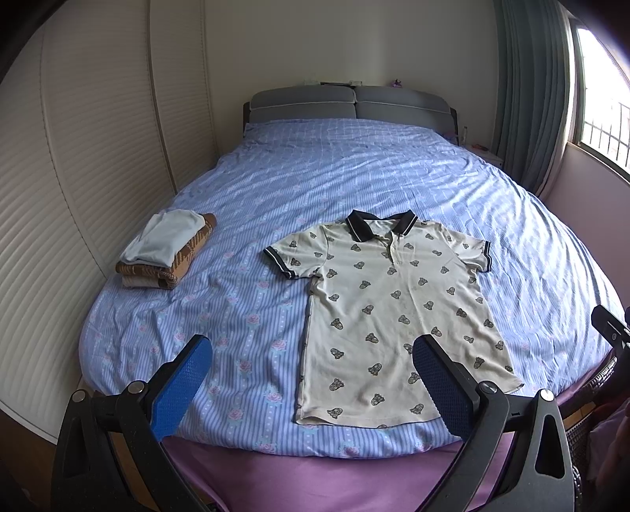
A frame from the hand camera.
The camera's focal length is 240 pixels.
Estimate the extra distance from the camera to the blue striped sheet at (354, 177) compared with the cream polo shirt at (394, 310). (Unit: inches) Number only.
15.9

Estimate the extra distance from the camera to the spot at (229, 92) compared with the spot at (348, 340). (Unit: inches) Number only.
56.4

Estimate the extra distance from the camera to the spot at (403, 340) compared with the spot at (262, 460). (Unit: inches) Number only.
5.0

